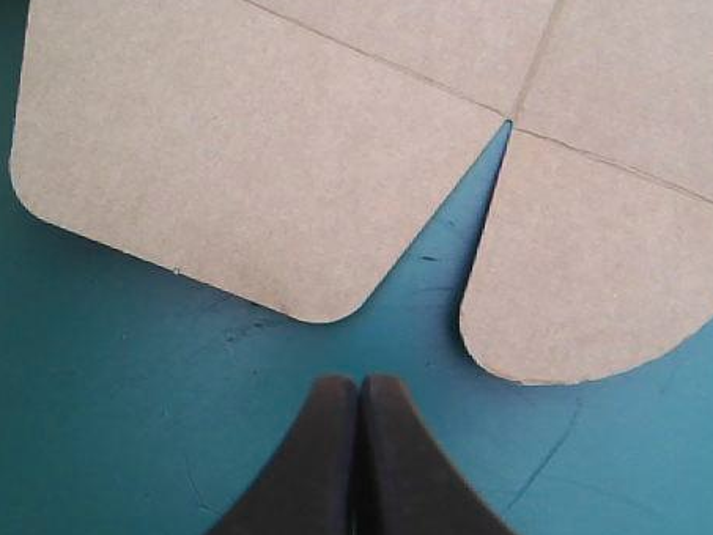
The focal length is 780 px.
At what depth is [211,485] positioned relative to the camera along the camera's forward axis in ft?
0.935

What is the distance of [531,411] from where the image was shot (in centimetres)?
28.6

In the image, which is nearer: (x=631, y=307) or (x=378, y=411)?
(x=378, y=411)

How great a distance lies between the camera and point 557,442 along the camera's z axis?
28.6cm

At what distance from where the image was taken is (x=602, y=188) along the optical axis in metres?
0.283

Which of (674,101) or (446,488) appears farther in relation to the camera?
(674,101)

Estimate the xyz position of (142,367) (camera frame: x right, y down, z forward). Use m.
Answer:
(-0.078, 0.036, 0.286)

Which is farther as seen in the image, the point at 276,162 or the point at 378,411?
the point at 276,162

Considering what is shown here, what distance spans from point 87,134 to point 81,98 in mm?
13

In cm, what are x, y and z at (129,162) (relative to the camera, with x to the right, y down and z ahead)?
(-8.0, -3.7, 27.3)

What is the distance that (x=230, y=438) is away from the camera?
0.937 feet

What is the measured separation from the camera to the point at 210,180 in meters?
0.274

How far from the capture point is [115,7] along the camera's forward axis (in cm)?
27.4

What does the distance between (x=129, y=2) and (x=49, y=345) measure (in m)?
0.128

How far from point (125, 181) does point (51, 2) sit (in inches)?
2.74

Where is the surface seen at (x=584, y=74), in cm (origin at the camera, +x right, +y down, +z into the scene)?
(8.3, -7.1, 28.3)

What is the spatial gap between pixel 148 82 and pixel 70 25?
35 mm

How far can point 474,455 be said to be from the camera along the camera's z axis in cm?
28.6

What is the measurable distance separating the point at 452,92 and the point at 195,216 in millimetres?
102

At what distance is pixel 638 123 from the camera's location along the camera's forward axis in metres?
0.284
